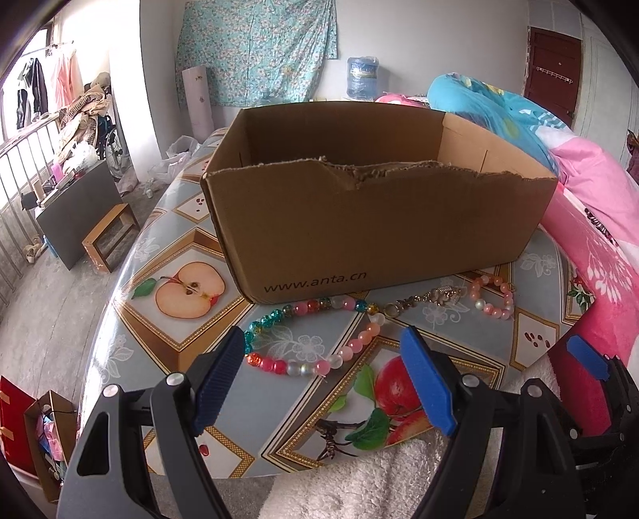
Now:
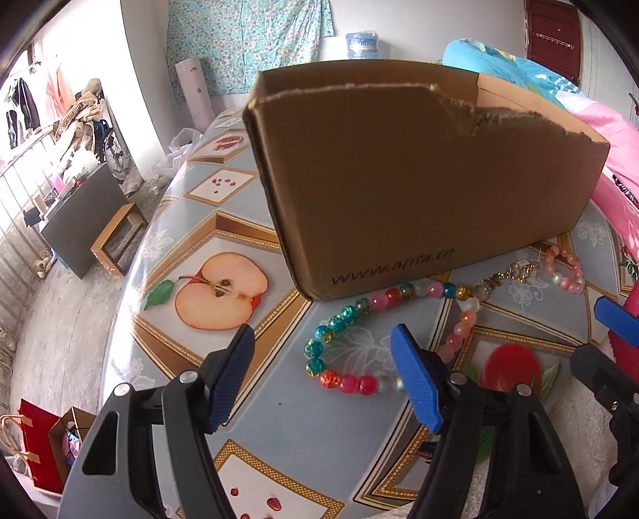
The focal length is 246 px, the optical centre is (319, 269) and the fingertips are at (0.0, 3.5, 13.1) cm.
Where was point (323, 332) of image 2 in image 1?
[255, 326]
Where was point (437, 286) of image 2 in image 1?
[351, 301]
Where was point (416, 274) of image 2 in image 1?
[337, 291]
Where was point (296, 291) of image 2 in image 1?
[242, 295]
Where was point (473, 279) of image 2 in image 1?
[388, 299]
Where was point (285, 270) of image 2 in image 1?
[232, 280]
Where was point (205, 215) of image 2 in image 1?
[186, 229]
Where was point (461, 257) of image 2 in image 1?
[378, 280]
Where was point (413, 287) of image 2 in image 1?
[330, 301]
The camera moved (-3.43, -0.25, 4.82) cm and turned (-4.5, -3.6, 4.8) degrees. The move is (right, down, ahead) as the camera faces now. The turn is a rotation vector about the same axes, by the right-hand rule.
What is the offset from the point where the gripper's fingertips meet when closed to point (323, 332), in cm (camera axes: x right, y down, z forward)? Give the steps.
Match in image 1: (255, 326)
Lens distortion: too large to triangulate
Estimated depth ≈ 12.6 cm
Right of the camera = (x − centre x) × depth / focal length = (323 − 319) × 12.6 / 246 = 0.2 cm
Down from the camera = (y − centre y) × depth / focal length = (332 − 269) × 12.6 / 246 = 3.2 cm
From the fingertips = (right, down, depth) − fingertips = (0.2, 3.2, 12.6) − (0.0, 3.5, 13.1) = (0.2, -0.3, -0.5) cm
Is that point where the fingertips would close? yes
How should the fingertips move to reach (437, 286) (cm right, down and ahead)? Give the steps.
Match in image 1: (351, 301)
Lens distortion: too large to triangulate
Estimated depth ≈ 13.6 cm
Right of the camera ≈ 7.1 cm
Down from the camera ≈ 1.0 cm
From the fingertips = (right, down, depth) − fingertips = (7.1, 1.0, 13.6) − (0.0, 3.5, 13.1) = (7.1, -2.5, 0.5) cm
Is that point where the fingertips would close? no
